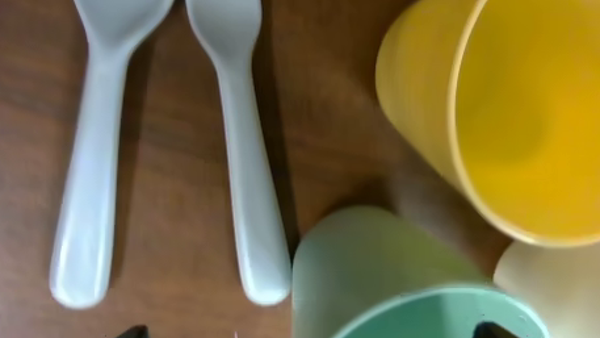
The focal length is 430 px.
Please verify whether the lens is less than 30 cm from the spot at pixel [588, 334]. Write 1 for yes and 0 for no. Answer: 1
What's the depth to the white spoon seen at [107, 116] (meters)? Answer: 0.16 m
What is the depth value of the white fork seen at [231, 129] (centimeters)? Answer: 16 cm
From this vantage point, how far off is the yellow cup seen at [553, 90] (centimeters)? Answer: 14 cm
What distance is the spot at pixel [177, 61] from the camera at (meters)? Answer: 0.16 m
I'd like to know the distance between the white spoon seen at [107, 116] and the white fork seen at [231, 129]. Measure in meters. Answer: 0.04 m
